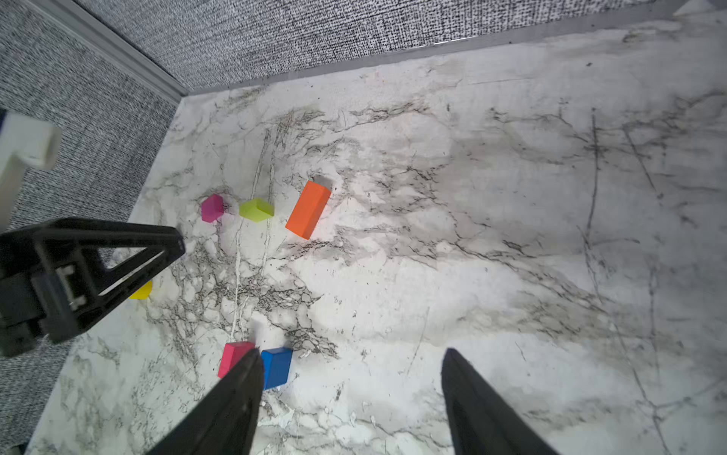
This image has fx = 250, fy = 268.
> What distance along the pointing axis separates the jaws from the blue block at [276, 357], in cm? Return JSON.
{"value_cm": 10.2}
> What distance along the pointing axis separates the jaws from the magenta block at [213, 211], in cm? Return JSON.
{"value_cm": 27.9}
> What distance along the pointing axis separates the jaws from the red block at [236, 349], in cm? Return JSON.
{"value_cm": 11.9}
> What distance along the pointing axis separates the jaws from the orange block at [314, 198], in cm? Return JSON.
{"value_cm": 20.9}
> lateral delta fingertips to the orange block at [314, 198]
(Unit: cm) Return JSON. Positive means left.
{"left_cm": 4.1}
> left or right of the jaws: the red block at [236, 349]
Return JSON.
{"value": "left"}
